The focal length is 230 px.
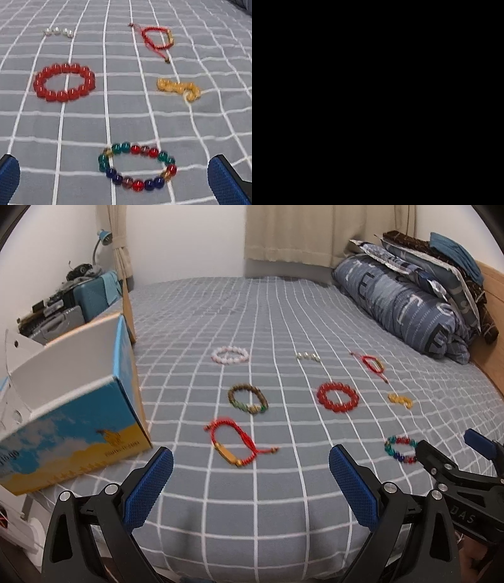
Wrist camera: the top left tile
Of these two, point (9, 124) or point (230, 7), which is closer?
point (9, 124)

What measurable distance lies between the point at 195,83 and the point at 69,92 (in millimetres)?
167

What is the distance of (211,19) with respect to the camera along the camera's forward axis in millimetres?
473

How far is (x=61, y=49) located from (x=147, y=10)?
0.805 ft

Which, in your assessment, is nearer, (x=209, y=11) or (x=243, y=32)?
(x=243, y=32)

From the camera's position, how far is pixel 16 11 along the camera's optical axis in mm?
455

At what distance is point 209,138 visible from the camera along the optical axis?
0.799ft

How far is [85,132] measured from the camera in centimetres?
23.7

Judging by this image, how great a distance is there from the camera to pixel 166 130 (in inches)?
9.78

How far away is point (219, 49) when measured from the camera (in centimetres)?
37.4

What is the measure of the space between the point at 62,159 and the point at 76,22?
288 mm

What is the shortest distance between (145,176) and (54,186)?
8.2 cm

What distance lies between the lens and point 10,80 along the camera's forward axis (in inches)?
11.05

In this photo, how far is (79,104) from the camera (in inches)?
10.46

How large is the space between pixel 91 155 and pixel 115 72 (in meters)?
0.132

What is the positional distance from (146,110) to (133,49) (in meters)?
0.128

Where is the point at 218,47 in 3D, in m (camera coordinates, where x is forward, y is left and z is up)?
(0.378, -0.162, 0.094)

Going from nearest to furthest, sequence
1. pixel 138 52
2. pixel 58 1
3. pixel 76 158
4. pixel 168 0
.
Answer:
pixel 76 158
pixel 138 52
pixel 58 1
pixel 168 0

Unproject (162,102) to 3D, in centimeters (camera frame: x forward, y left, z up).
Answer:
(28.0, -4.4, 0.0)

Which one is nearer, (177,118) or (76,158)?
(76,158)

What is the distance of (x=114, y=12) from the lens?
46.6 centimetres

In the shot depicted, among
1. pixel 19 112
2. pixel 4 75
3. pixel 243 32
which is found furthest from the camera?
pixel 243 32

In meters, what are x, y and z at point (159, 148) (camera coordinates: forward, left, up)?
(0.230, -0.034, -0.046)
